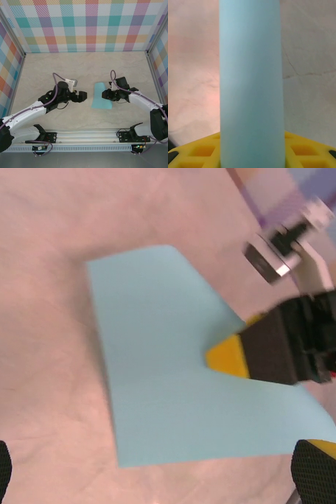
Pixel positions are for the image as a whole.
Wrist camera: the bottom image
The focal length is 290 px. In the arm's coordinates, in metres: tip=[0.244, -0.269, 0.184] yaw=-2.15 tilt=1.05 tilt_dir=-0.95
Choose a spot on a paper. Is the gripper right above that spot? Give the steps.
Paper: pixel (159, 367)
Where the gripper would land: (31, 479)
Error right in the picture ≈ 0.082 m
Error up in the picture ≈ 0.091 m
Picture right, in the arm's axes = (cos(yaw), sin(yaw)) = (cos(-2.15), sin(-2.15)) = (-0.547, -0.837)
Picture up, in the arm's axes = (-sin(yaw), cos(yaw)) = (0.837, -0.547)
Move = error right × picture right + error up × picture up = 0.082 × (-0.547, -0.837) + 0.091 × (0.837, -0.547) = (0.031, -0.118) m
Target = tip + move = (0.244, -0.269) + (0.031, -0.118) = (0.275, -0.387) m
Distance to move = √(0.031² + (-0.118)²) = 0.122 m
Lined up (within 0.02 m)? 0.122 ≥ 0.02, so no
